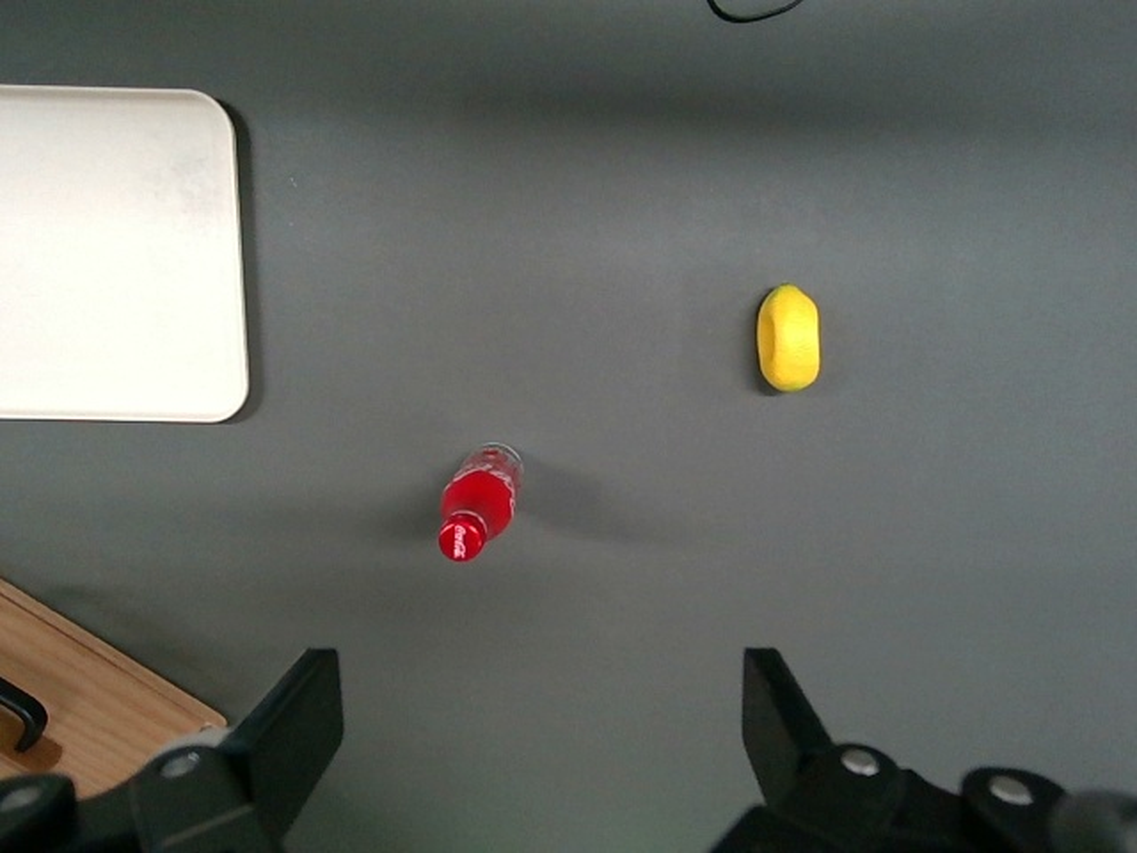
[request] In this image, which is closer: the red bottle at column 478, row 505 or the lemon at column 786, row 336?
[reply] From the camera's viewpoint, the closer of the red bottle at column 478, row 505 and the lemon at column 786, row 336 is the red bottle.
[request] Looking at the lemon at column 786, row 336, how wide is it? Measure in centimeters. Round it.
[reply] A gripper closing on the lemon at column 786, row 336 needs an opening of about 6 centimeters.
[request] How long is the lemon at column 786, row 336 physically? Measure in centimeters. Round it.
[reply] The maximum extent of the lemon at column 786, row 336 is roughly 9 centimeters.
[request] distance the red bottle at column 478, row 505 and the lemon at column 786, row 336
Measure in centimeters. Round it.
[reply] A string stretched from the red bottle at column 478, row 505 to the lemon at column 786, row 336 would measure 28 centimeters.
